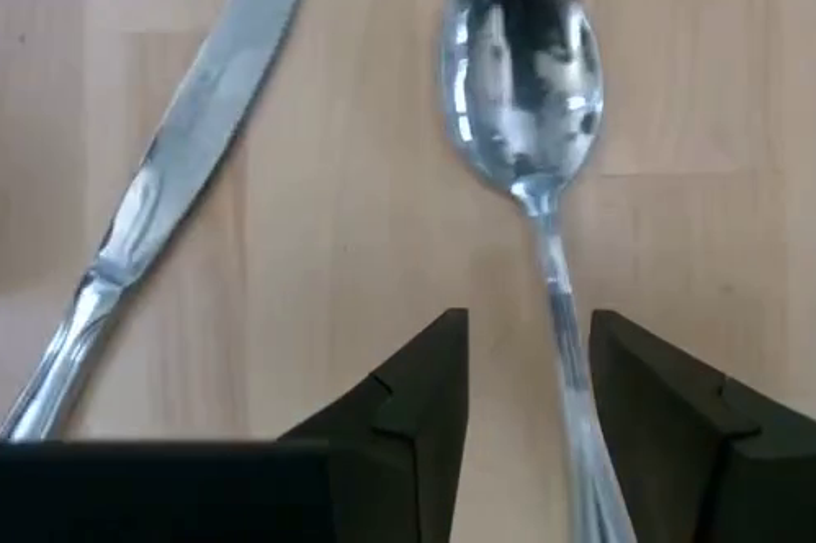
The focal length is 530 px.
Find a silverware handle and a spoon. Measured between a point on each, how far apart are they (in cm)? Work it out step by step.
Silverware handle: at (44, 404), depth ≈ 14.7 cm
Spoon: at (520, 51), depth ≈ 13.2 cm
Offset in the image plane ≈ 16.2 cm
Depth offset = 14.7 - 13.2 = 1.5 cm
Total distance = √(offset in the image plane² + depth offset²) = √(16.2² + 1.5²) = 16.3 cm
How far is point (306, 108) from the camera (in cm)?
14.8
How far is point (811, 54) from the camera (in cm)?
13.9
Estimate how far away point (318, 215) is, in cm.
14.7
